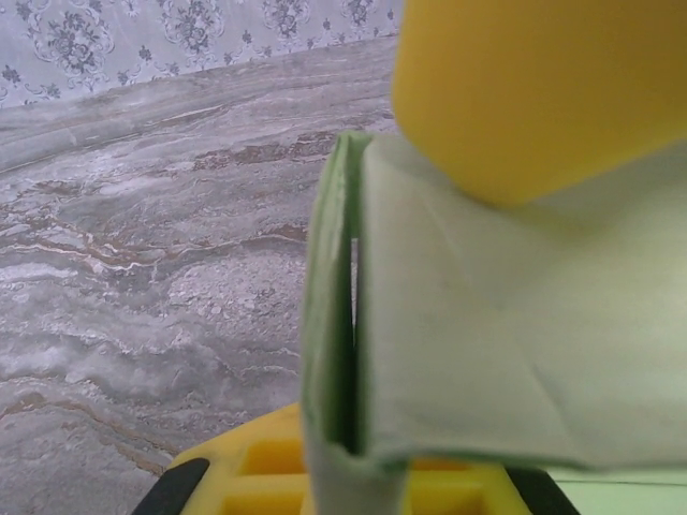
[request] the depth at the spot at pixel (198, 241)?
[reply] 20 cm
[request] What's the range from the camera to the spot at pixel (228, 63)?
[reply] 48 cm
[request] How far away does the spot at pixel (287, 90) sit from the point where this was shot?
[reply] 38 cm
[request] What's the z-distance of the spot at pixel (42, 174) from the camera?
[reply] 25 cm
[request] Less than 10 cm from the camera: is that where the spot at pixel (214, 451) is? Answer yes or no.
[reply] yes
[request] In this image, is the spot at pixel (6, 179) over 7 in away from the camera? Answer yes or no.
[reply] yes
